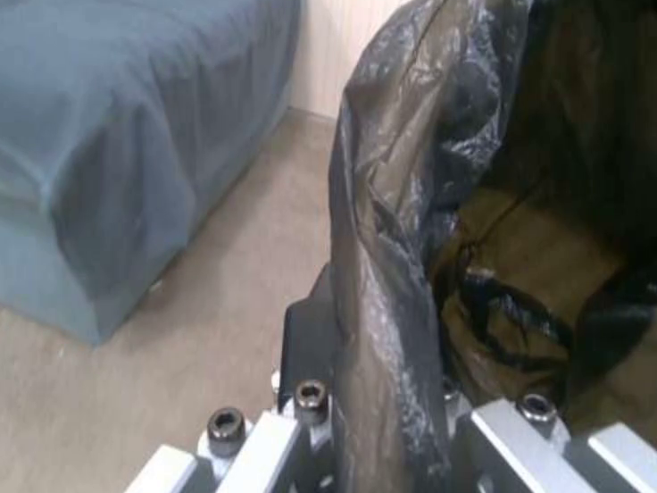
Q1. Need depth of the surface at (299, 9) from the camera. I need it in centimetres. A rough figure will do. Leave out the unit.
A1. 100

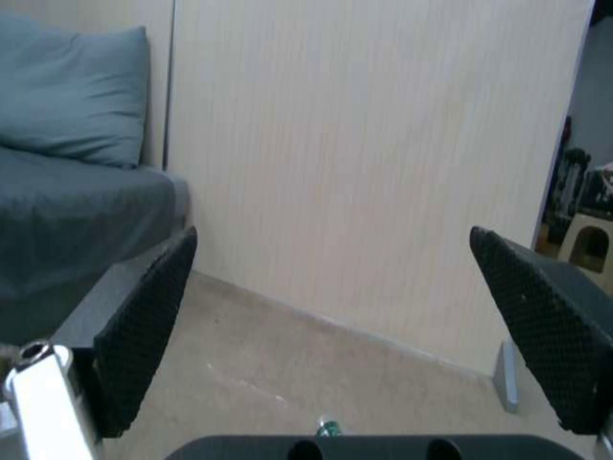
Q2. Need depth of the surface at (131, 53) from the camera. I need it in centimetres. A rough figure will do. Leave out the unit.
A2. 114

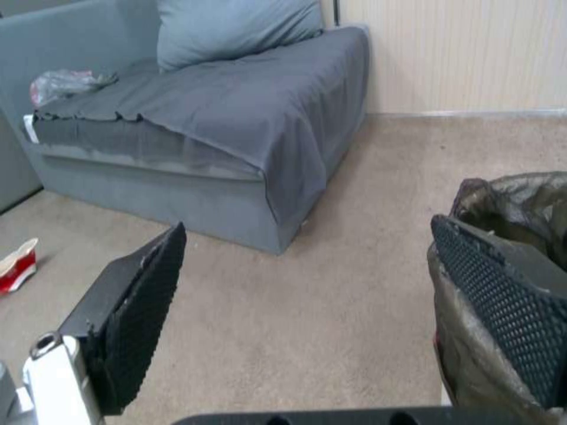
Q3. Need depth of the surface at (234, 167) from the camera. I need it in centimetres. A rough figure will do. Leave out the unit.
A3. 62

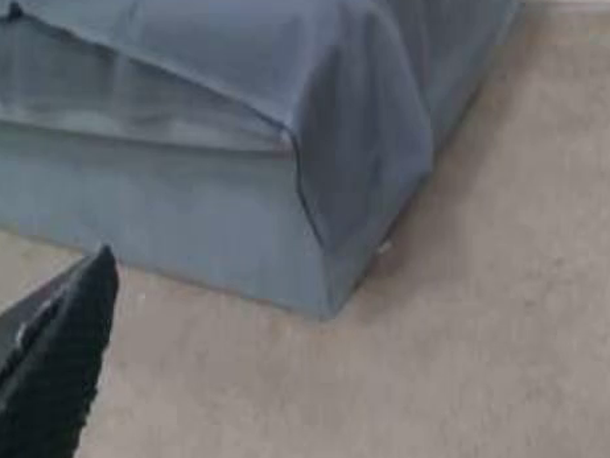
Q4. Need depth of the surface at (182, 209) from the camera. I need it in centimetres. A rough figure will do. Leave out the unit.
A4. 78

